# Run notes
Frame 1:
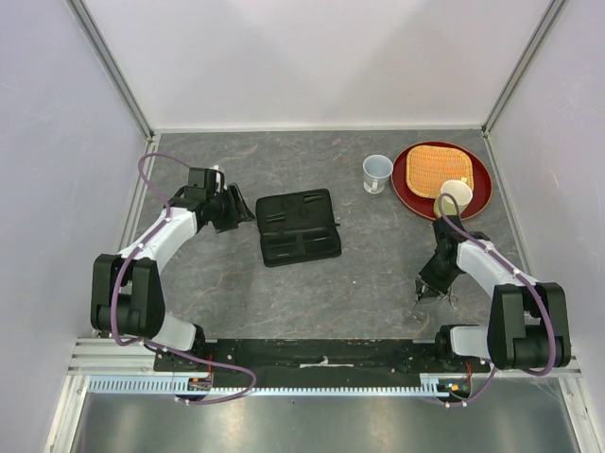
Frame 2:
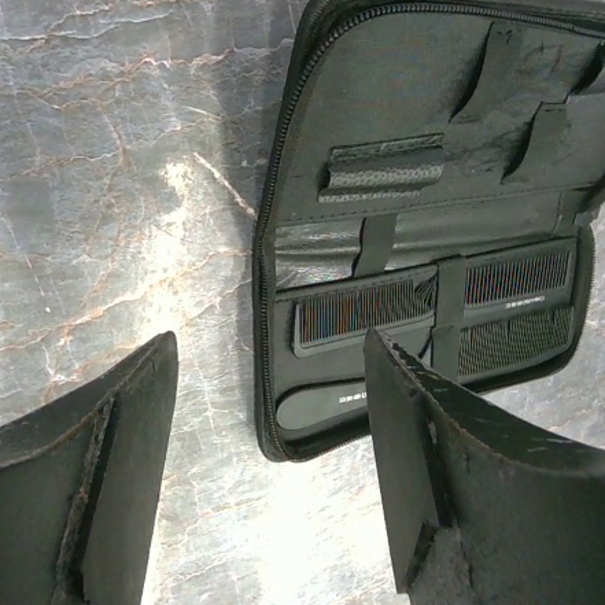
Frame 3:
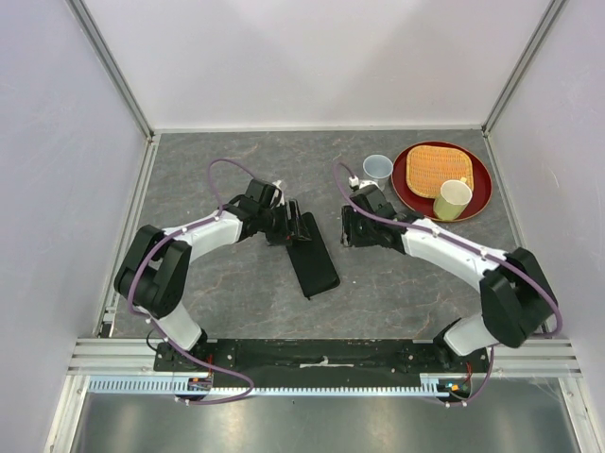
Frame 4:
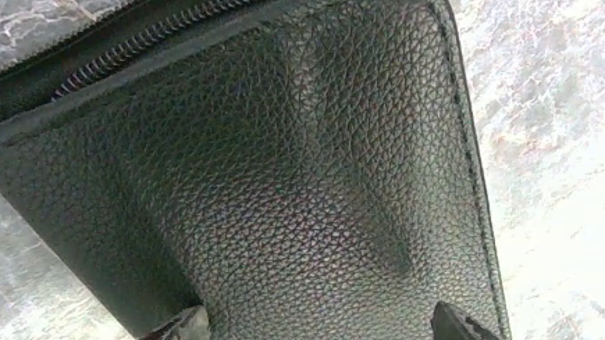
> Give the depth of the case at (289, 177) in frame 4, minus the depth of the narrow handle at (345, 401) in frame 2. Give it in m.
-0.137 m
